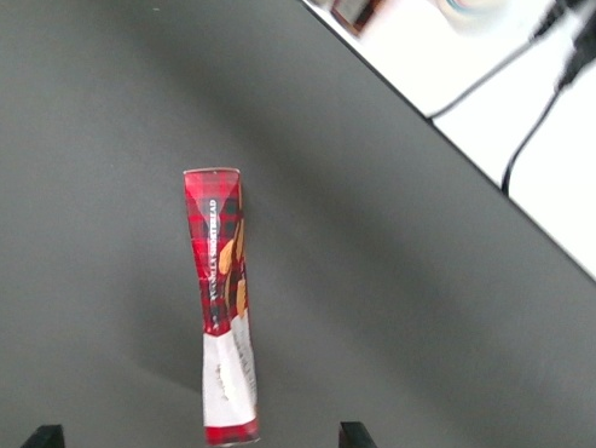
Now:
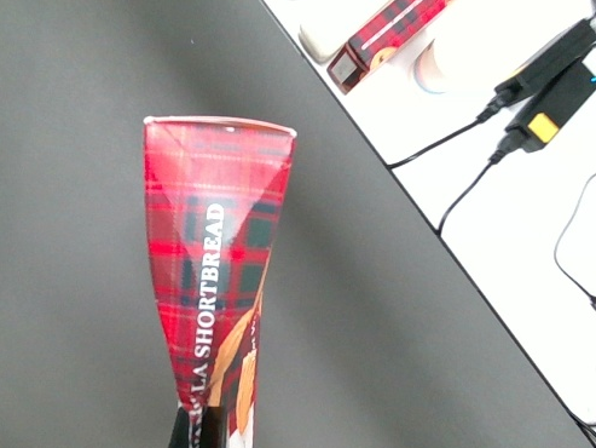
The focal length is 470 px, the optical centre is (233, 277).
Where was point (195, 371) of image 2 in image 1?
moved
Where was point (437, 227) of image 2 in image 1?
[500, 182]
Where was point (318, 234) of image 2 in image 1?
[352, 218]
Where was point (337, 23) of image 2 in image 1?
out of view
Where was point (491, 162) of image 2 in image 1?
[561, 85]
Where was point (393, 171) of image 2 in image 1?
[434, 123]
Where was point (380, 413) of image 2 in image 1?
[462, 422]
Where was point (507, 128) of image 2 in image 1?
[575, 41]
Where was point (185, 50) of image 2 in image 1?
[150, 21]
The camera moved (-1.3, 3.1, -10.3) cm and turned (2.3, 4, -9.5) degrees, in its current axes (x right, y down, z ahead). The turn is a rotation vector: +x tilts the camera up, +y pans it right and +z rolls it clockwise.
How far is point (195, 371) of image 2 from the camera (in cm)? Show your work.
In image 1: it moved, so can't triangulate
Depth ≈ 13.2 cm
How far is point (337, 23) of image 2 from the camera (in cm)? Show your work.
In image 1: out of view, so can't triangulate
Depth ≈ 55.0 cm
